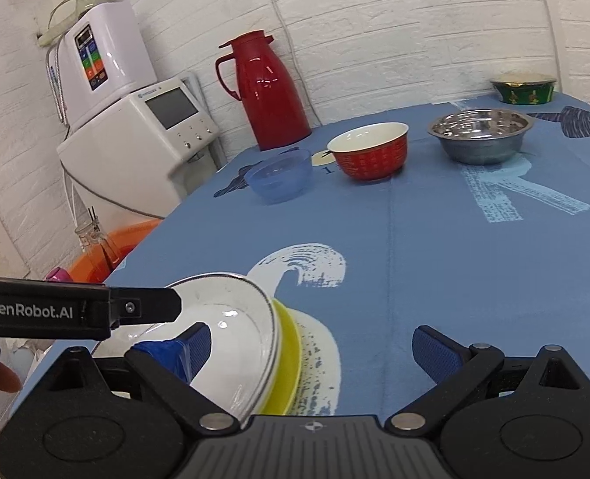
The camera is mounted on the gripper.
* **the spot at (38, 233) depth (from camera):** 32in.
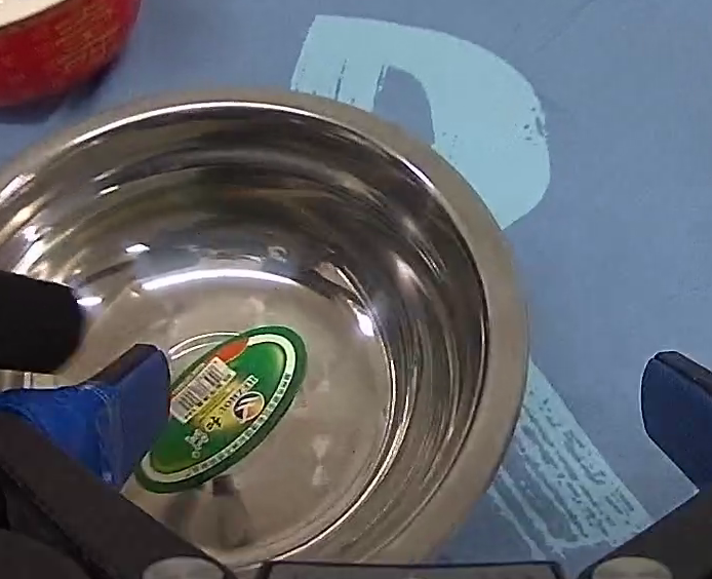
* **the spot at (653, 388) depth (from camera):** 5in.
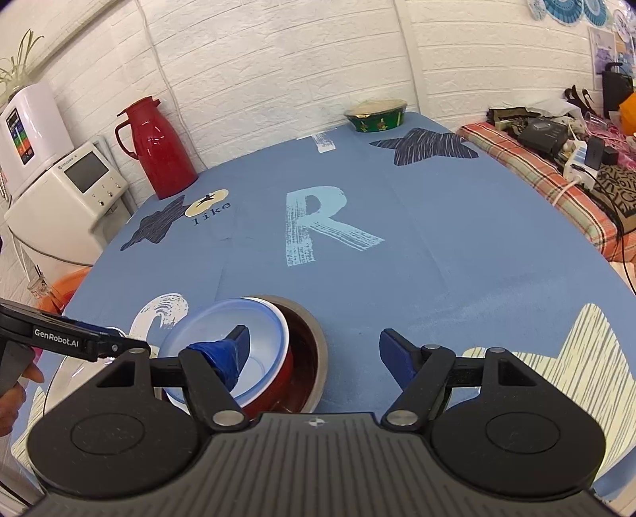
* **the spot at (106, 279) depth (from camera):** 19in.
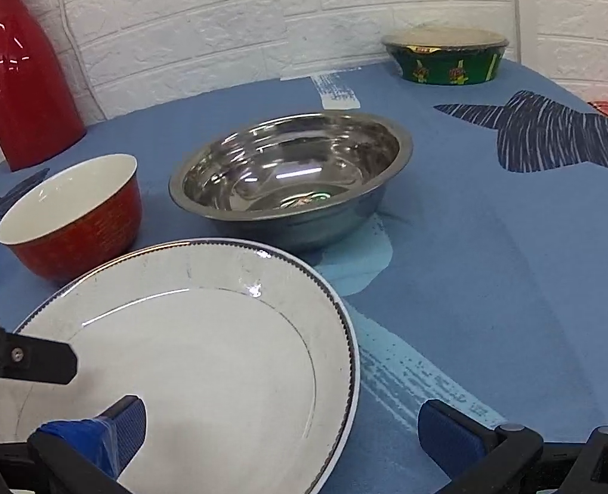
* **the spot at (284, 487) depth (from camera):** 5in.
